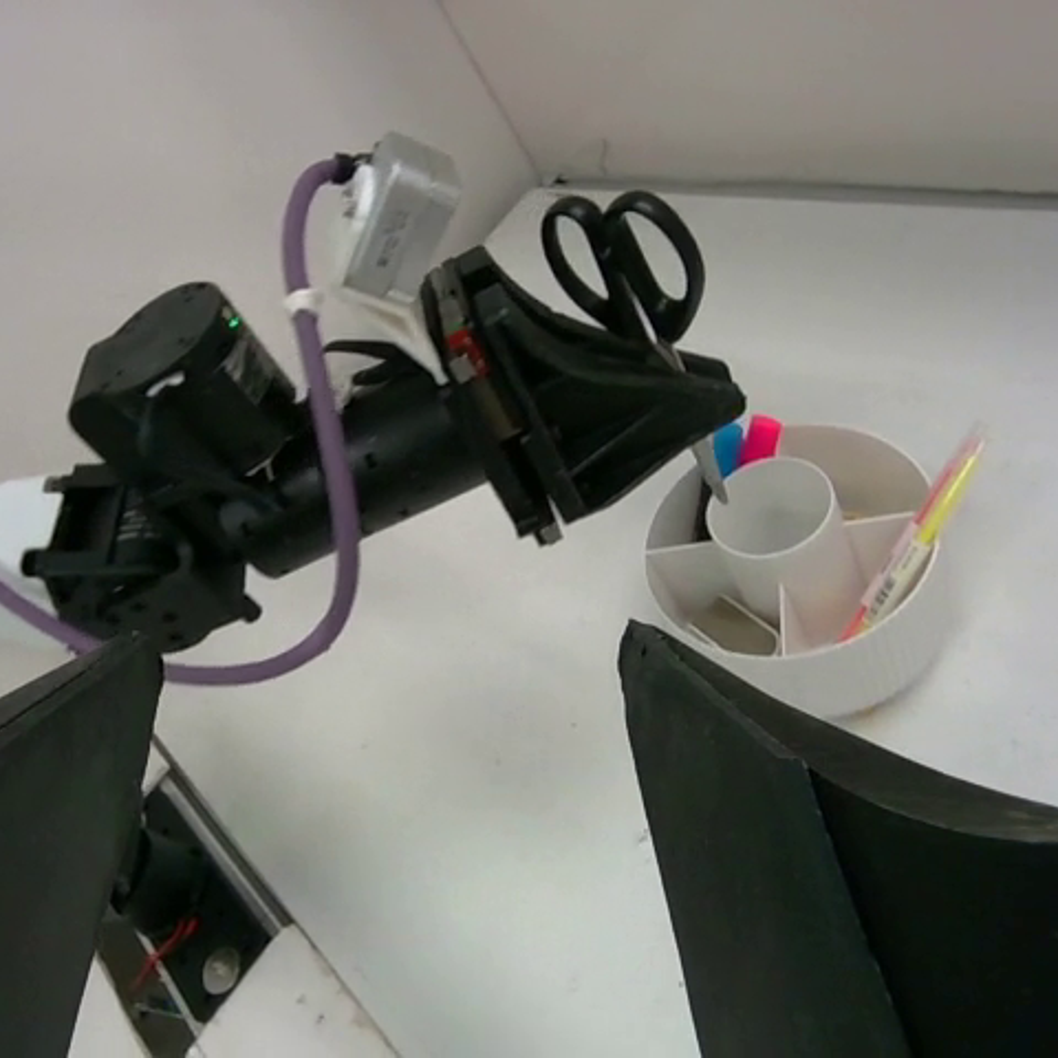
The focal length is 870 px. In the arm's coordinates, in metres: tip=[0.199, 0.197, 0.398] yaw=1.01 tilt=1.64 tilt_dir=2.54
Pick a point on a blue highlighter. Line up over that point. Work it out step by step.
Blue highlighter: at (721, 455)
Spot straight below the gripper: below the picture
Offset right in the picture: about 0.054 m
Offset up in the picture: about 0.282 m
Picture right, in the arm's axes = (cos(yaw), sin(yaw)) = (cos(1.01), sin(1.01)) = (0.532, 0.847)
Picture up, in the arm's axes = (-sin(yaw), cos(yaw)) = (-0.847, 0.532)
Move = offset right * picture right + offset up * picture up = 0.054 * (0.532, 0.847) + 0.282 * (-0.847, 0.532) = (-0.210, 0.196) m
Goal = tip + move = (0.199, 0.197) + (-0.210, 0.196) = (-0.011, 0.393) m
Length of the move = sqrt((-0.210)^2 + 0.196^2) = 0.287 m
Lined up before moving (within 0.02 m)? 0.287 >= 0.02, so no
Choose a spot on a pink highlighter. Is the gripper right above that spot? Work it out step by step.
Pink highlighter: at (761, 435)
Spot straight below the gripper: below the picture
Offset right in the picture: about 0.078 m
Offset up in the picture: about 0.279 m
Picture right, in the arm's axes = (cos(yaw), sin(yaw)) = (cos(1.01), sin(1.01)) = (0.532, 0.847)
Picture up, in the arm's axes = (-sin(yaw), cos(yaw)) = (-0.847, 0.532)
Move = offset right * picture right + offset up * picture up = 0.078 * (0.532, 0.847) + 0.279 * (-0.847, 0.532) = (-0.195, 0.214) m
Goal = tip + move = (0.199, 0.197) + (-0.195, 0.214) = (0.004, 0.411) m
Length of the move = sqrt((-0.195)^2 + 0.214^2) = 0.290 m
Lined up (within 0.02 m)? 0.290 >= 0.02, so no
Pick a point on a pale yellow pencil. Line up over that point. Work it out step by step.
Pale yellow pencil: at (926, 512)
Spot straight below the gripper: below the picture
Offset right in the picture: about 0.131 m
Offset up in the picture: about 0.200 m
Picture right, in the arm's axes = (cos(yaw), sin(yaw)) = (cos(1.01), sin(1.01)) = (0.532, 0.847)
Picture up, in the arm's axes = (-sin(yaw), cos(yaw)) = (-0.847, 0.532)
Move = offset right * picture right + offset up * picture up = 0.131 * (0.532, 0.847) + 0.200 * (-0.847, 0.532) = (-0.100, 0.217) m
Goal = tip + move = (0.199, 0.197) + (-0.100, 0.217) = (0.099, 0.414) m
Length of the move = sqrt((-0.100)^2 + 0.217^2) = 0.239 m
Lined up before moving (within 0.02 m)? 0.239 >= 0.02, so no
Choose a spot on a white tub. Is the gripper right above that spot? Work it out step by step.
White tub: at (812, 662)
Spot straight below the gripper: below the picture
Offset right in the picture: about 0.058 m
Offset up in the picture: about 0.152 m
Picture right, in the arm's axes = (cos(yaw), sin(yaw)) = (cos(1.01), sin(1.01)) = (0.532, 0.847)
Picture up, in the arm's axes = (-sin(yaw), cos(yaw)) = (-0.847, 0.532)
Move = offset right * picture right + offset up * picture up = 0.058 * (0.532, 0.847) + 0.152 * (-0.847, 0.532) = (-0.098, 0.130) m
Goal = tip + move = (0.199, 0.197) + (-0.098, 0.130) = (0.101, 0.327) m
Length of the move = sqrt((-0.098)^2 + 0.130^2) = 0.163 m
Lined up (within 0.02 m)? 0.163 >= 0.02, so no
